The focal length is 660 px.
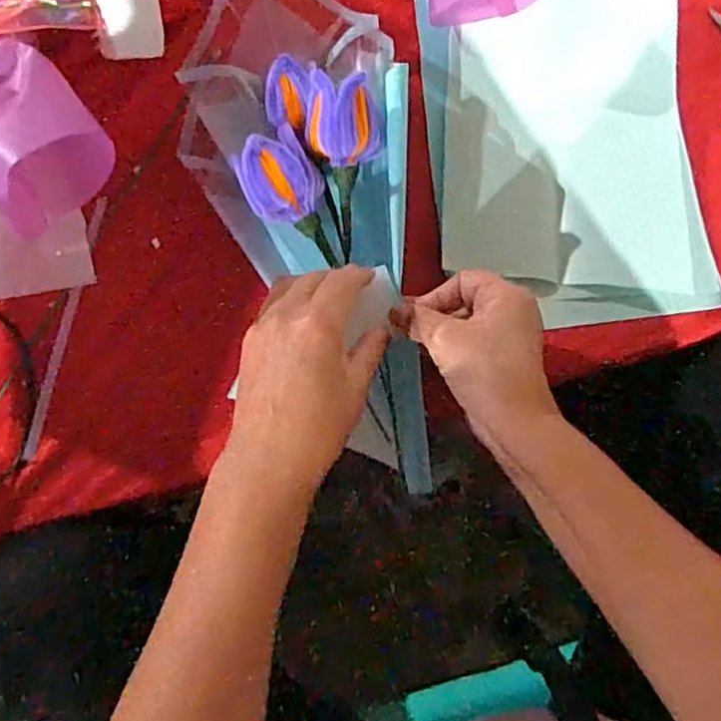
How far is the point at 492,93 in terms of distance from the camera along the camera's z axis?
49.4 cm

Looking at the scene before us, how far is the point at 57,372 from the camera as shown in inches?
18.40

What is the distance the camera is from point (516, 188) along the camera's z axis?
485 mm

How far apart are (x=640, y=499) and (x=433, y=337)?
13.5 centimetres

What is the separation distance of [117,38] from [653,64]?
412mm

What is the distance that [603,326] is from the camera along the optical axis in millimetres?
484

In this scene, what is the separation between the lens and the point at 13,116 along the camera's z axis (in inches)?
13.64

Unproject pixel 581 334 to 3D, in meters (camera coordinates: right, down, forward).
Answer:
(0.158, -0.024, 0.486)

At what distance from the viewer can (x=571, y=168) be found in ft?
1.616

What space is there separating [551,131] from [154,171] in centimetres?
31.1

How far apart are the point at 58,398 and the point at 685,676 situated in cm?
39.9

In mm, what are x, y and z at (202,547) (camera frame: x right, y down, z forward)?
(-81, 90, 356)

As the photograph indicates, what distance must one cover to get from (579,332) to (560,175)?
12.0 centimetres

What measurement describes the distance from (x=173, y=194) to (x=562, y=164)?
0.301 metres

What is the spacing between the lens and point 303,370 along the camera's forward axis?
1.178ft

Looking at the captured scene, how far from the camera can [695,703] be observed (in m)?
0.352

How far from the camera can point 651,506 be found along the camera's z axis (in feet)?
1.215

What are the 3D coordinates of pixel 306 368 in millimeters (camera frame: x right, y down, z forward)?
(-30, 0, 359)
